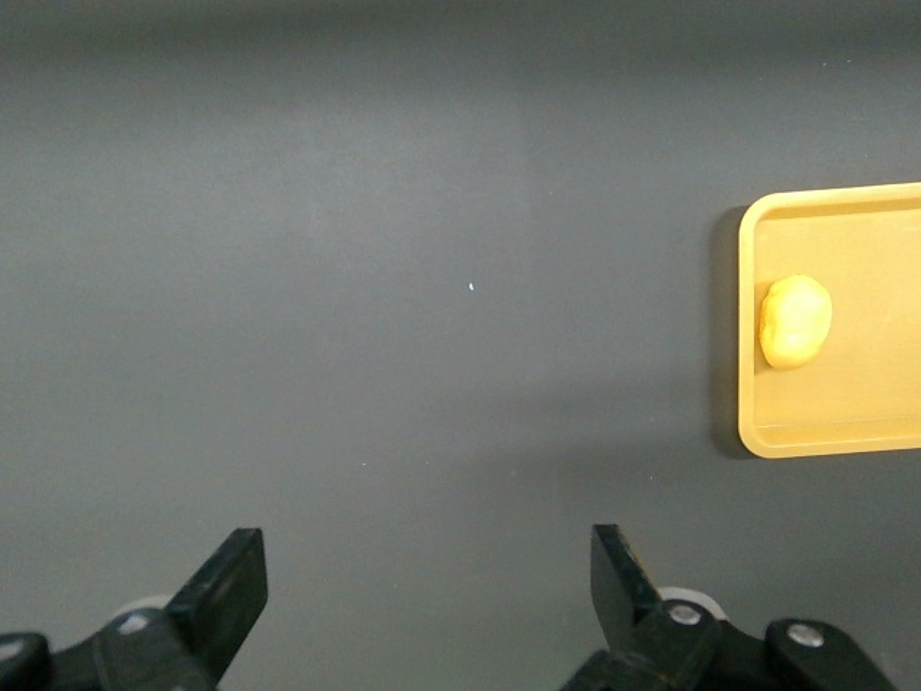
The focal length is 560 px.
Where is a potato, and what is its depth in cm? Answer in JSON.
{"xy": [796, 318], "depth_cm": 50.9}
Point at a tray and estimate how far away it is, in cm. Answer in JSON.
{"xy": [864, 390], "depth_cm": 56.7}
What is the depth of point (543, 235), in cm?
55.2
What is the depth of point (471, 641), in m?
0.613
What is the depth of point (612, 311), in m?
0.563
